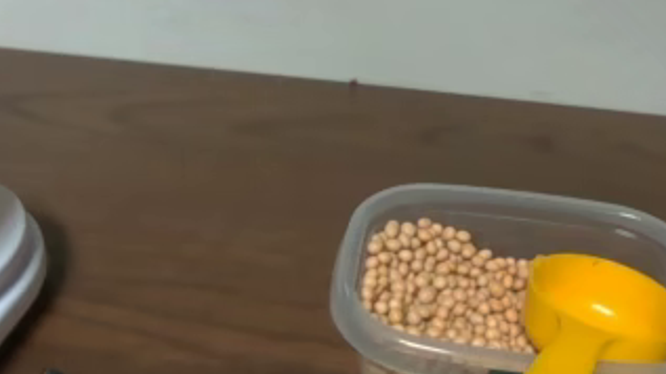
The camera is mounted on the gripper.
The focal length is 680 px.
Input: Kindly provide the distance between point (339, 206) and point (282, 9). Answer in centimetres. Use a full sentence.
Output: As the crow flies, point (339, 206) to point (282, 9) is 22.7 centimeters.
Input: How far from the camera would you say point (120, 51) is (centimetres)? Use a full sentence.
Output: The camera's distance to point (120, 51) comes out to 63.6 centimeters.
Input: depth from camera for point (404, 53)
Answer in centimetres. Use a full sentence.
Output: Along the camera's viewing axis, point (404, 53) is 59.8 centimeters out.
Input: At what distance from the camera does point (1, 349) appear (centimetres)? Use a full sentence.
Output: The camera's distance to point (1, 349) comes out to 33.3 centimeters.
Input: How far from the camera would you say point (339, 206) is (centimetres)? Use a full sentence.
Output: In camera coordinates, point (339, 206) has a depth of 44.6 centimeters.
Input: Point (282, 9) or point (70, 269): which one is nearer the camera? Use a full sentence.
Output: Looking at point (282, 9) and point (70, 269), what sits nearer the lens is point (70, 269).
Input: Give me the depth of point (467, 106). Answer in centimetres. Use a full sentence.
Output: The range from the camera to point (467, 106) is 58.6 centimeters.
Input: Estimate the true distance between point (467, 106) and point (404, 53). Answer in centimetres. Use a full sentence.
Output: Going straight from point (467, 106) to point (404, 53) covers 7.2 centimeters.
